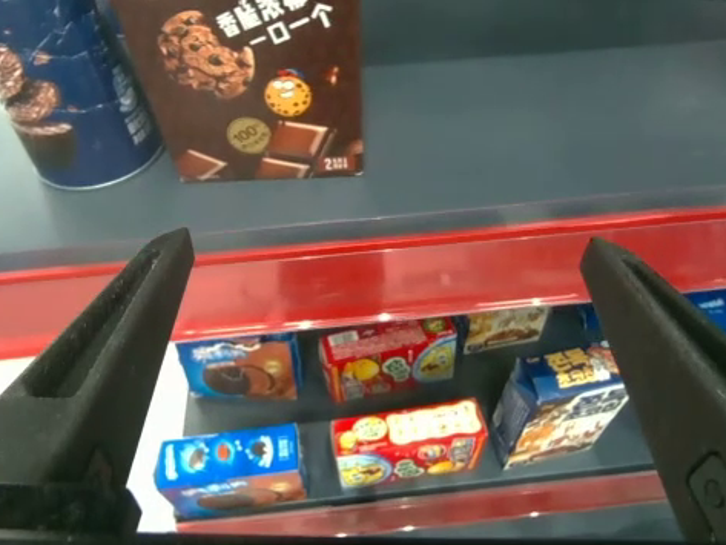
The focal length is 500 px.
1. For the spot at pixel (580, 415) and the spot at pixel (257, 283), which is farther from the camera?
The spot at pixel (580, 415)
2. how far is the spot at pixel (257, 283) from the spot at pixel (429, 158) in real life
Around 10.3 cm
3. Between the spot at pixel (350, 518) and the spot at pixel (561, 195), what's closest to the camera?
The spot at pixel (561, 195)
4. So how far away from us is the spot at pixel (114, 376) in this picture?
Around 8.4 cm
